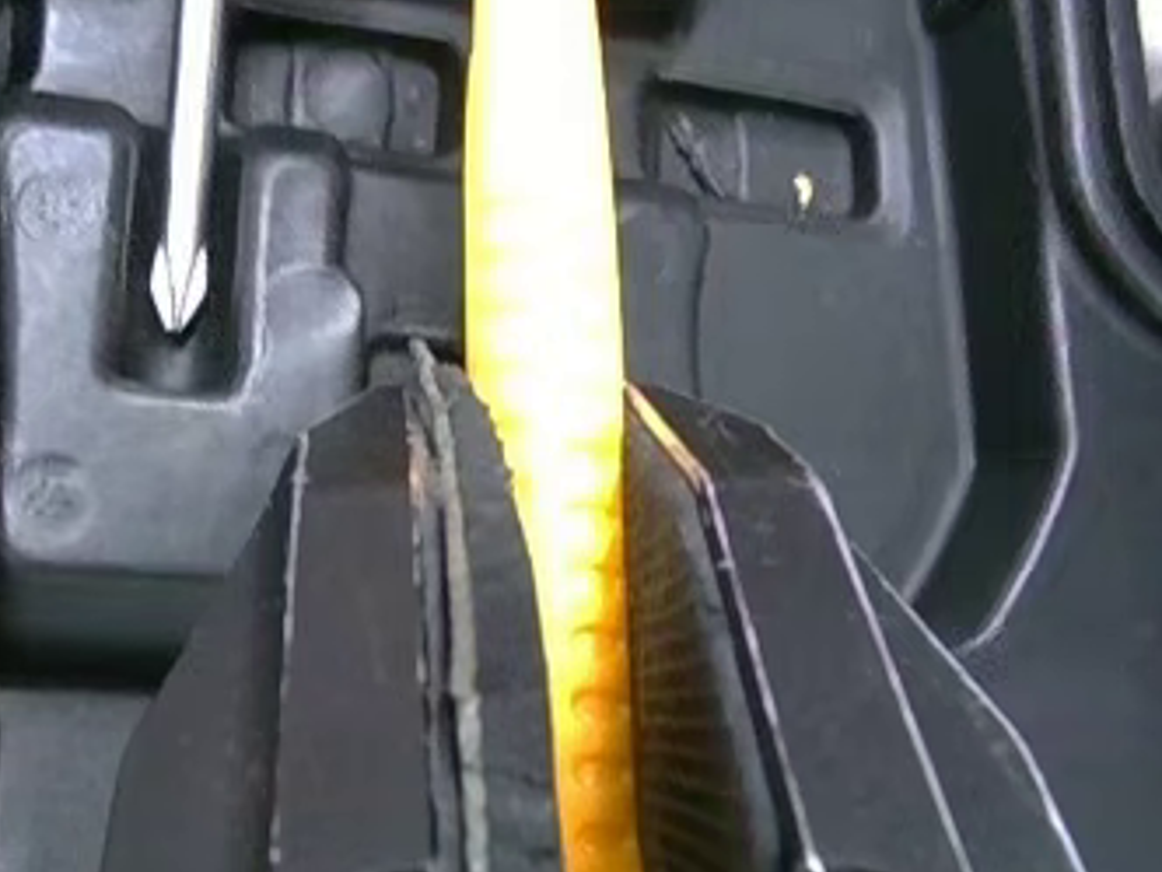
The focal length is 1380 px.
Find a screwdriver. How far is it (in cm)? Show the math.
Location: (544, 351)
Edge pixels: (468, 317), (619, 310)
Span in the image = √((619 - 468)² + (317 - 310)²) = 151 px
Physical span ≈ 1.1 cm
Depth = focal length · physical span / span in the image = 1380 · 1.1 / 151 = 10.1 cm
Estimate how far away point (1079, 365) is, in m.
0.151
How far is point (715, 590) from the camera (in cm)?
6.9
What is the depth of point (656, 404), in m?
0.093
